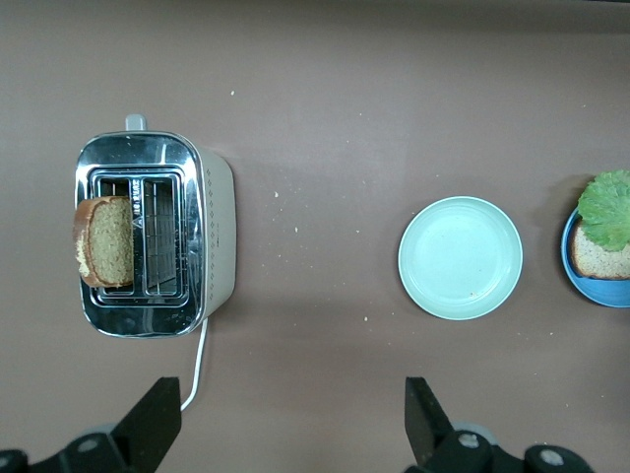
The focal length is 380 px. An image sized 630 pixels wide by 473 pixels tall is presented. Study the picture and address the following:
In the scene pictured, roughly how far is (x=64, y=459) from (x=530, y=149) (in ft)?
2.266

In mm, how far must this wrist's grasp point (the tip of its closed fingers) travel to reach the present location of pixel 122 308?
368

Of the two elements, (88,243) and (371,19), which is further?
(371,19)

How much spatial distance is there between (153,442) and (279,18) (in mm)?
639

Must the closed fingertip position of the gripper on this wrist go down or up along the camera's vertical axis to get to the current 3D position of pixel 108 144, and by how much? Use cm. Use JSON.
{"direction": "up", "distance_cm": 17.4}

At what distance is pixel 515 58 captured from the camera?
604 millimetres

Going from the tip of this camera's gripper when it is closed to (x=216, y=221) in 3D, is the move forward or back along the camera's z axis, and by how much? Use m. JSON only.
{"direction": "forward", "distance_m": 0.335}

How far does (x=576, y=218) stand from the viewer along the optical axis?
0.604 metres

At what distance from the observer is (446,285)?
0.625 metres

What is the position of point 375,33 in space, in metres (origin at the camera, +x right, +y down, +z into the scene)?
(0.092, -0.331, 0.605)

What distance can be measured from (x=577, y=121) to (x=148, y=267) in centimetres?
68.0

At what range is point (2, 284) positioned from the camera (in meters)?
0.645

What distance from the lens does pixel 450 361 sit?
642mm

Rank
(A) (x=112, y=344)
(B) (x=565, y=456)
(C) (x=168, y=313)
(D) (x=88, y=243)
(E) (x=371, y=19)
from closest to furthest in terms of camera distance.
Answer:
(B) (x=565, y=456) < (D) (x=88, y=243) < (C) (x=168, y=313) < (E) (x=371, y=19) < (A) (x=112, y=344)

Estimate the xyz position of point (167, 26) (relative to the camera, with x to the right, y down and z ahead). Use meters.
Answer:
(-0.242, -0.345, 0.608)

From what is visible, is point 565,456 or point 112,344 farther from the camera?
point 112,344

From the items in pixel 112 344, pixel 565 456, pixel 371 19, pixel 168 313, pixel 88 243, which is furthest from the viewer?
pixel 112 344

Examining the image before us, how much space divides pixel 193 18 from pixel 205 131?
0.180m

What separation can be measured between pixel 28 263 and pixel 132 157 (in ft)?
1.206

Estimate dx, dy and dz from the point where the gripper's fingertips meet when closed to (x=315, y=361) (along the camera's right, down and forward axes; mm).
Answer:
(6, 142, 482)

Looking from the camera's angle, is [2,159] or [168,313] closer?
[168,313]

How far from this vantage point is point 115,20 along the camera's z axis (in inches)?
23.97

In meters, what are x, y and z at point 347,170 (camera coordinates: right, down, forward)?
(0.049, -0.113, 0.622)

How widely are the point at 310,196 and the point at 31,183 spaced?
0.467 metres

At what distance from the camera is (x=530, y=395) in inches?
25.37

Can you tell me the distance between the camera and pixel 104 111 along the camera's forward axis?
0.620 meters

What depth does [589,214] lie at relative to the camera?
573 mm
